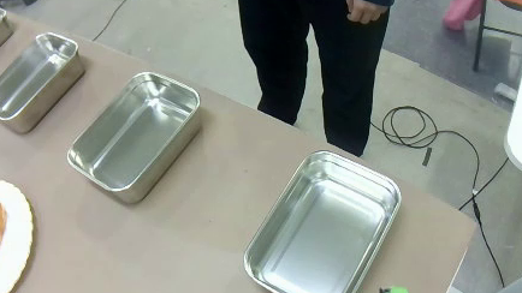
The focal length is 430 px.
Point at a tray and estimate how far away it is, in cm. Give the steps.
Pixel: (312, 253)
Edges: (274, 207), (373, 258)
Size in pixels = √((373 − 274)² + (258 − 207)²) = 111 px
Real size ≈ 13.3 cm
Depth = focal length × real size / size in pixels = 430 × 13.3 / 111 = 51.5 cm
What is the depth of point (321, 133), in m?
1.669
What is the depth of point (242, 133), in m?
0.610
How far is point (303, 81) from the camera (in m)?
1.424
